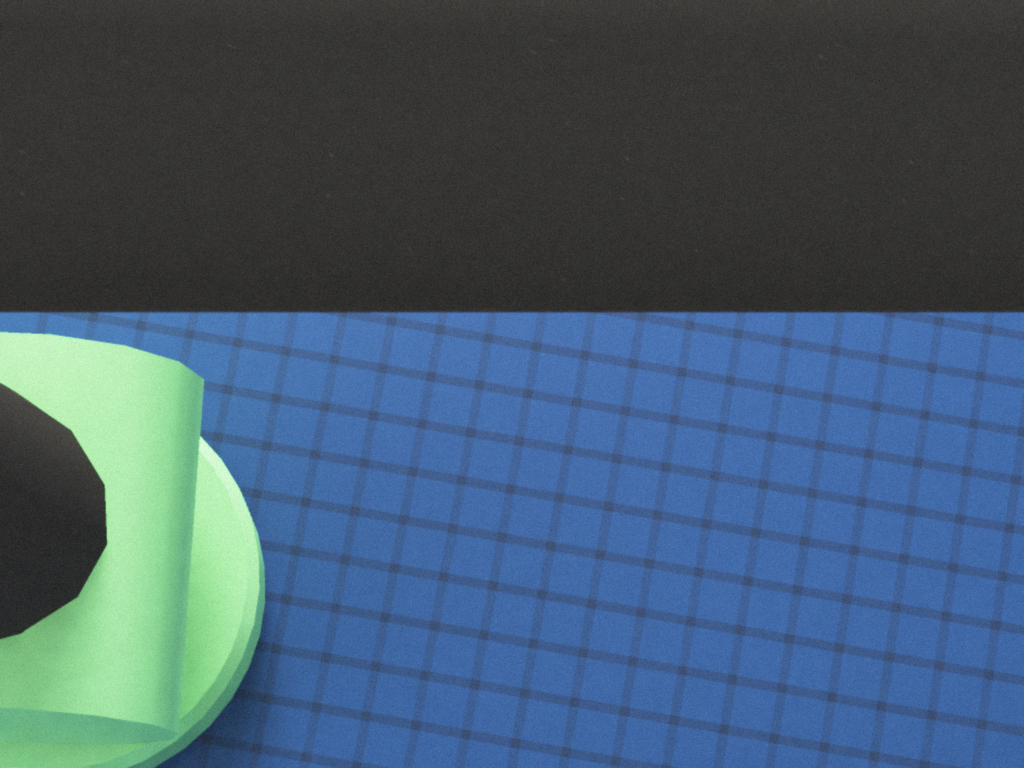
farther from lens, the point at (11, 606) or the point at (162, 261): The point at (11, 606).
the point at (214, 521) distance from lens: 981 mm.
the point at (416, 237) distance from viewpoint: 492 mm.
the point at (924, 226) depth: 508 mm.
